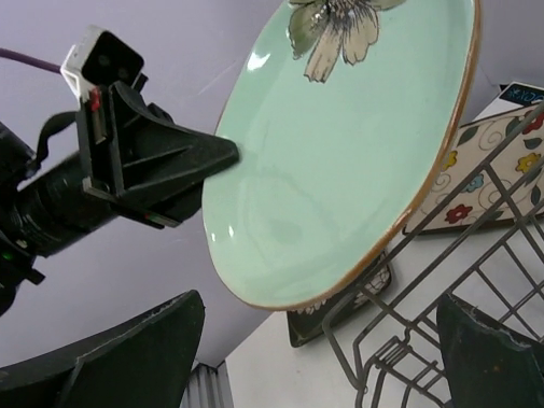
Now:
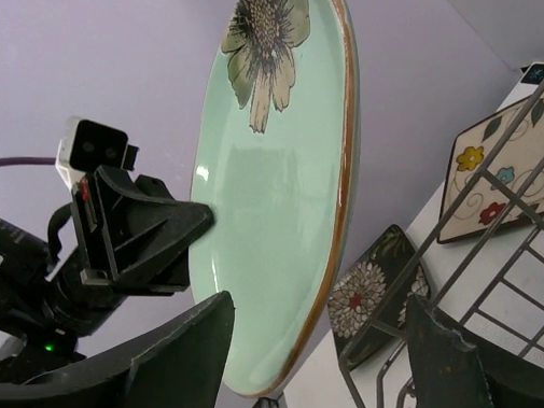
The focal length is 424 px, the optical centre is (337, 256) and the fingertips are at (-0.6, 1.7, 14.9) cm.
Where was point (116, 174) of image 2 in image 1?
[132, 94]
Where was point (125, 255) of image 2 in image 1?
[131, 174]
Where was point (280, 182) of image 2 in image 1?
[329, 132]
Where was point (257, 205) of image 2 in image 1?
[293, 152]
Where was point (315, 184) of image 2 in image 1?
[374, 139]
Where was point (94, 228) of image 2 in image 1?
[101, 141]
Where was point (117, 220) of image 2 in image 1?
[127, 139]
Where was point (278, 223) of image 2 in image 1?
[312, 174]
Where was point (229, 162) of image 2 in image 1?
[271, 105]
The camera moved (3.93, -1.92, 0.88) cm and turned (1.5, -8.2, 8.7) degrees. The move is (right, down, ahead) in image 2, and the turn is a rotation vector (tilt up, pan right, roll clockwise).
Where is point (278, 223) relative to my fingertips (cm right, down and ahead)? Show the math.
Same point in image 1: (312, 174)
Lens distortion: small
Corrected for the turn = (312, 174) rotated by (-1.5, 8.2, -8.7) degrees = (361, 186)
Disparity in x = 361 - 278 = 83 px
Pixels from centre = 361 - 337 = 24 px
Depth = (focal length · move right - pixels from centre · move ahead) / disparity = (424 · 3.93 - 24 · 0.88) / 83 = (1666.32 - 21.12) / 83 = 1645.2 / 83 = 19.8 cm
Right of the camera = (x - centre x) · depth / focal length = (278 - 337) · 19.8 / 424 = -2.8 cm
Down from the camera = (y - centre y) · depth / focal length = (223 - 256) · 19.8 / 424 = -1.5 cm
Offset = (right, down, depth) - fingertips = (-2.8, -1.5, 19.8) - (-0.6, 1.7, 14.9) = (-2.2, -3.2, 4.9) cm
Would closing now pinch that exact spot? no
